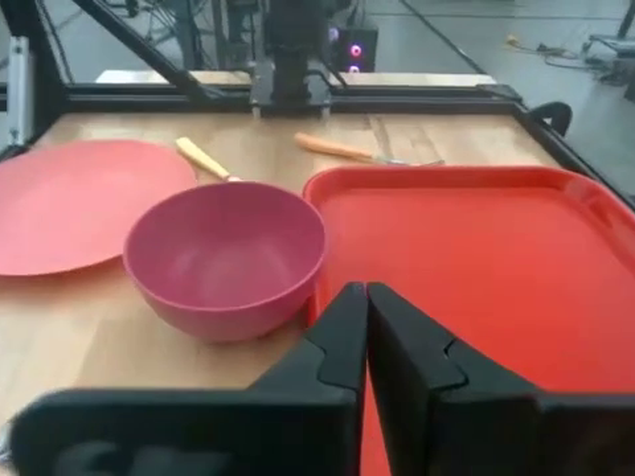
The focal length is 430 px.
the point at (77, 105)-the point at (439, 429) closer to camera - The point at (439, 429).
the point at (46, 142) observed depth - 0.59 m.
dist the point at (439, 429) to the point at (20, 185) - 0.57 m.
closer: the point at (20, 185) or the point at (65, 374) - The point at (65, 374).
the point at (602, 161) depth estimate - 2.42 m.
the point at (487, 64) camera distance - 3.69 m.
